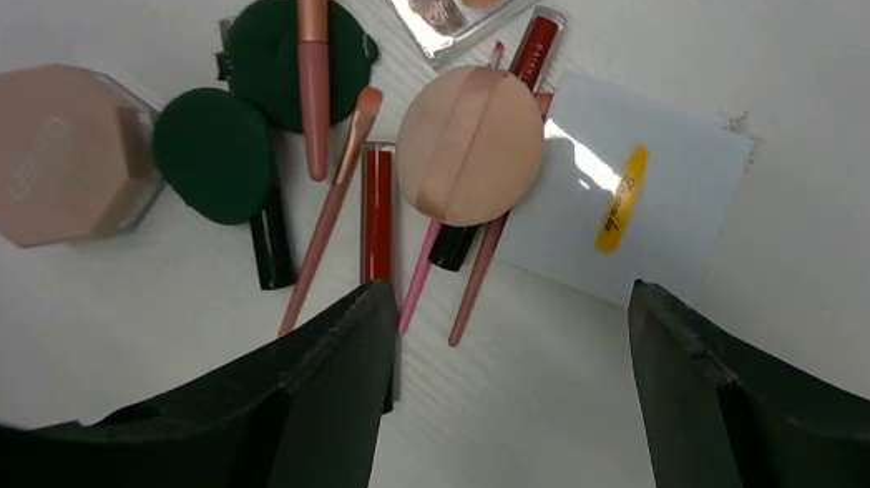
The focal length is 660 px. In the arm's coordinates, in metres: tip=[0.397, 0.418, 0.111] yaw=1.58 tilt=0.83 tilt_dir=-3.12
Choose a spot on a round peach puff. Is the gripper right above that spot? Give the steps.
Round peach puff: pixel (469, 146)
Going straight down, the gripper lands at: (518, 250)
Offset right in the image ≈ -0.017 m
Offset up in the image ≈ 0.038 m
Image right, in the arm's axes = (cos(yaw), sin(yaw)) = (cos(1.58), sin(1.58)) = (-0.009, 1.000)
Image up, in the arm's axes = (-sin(yaw), cos(yaw)) = (-1.000, -0.009)
Move = offset right × image right + offset up × image up = -0.017 × (-0.009, 1.000) + 0.038 × (-1.000, -0.009) = (-0.038, -0.017) m
New position = tip + move = (0.397, 0.418) + (-0.038, -0.017) = (0.359, 0.401) m
Distance to move = √((-0.038)² + (-0.017)²) = 0.042 m
Lined up (within 0.02 m)? 0.042 ≥ 0.02, so no
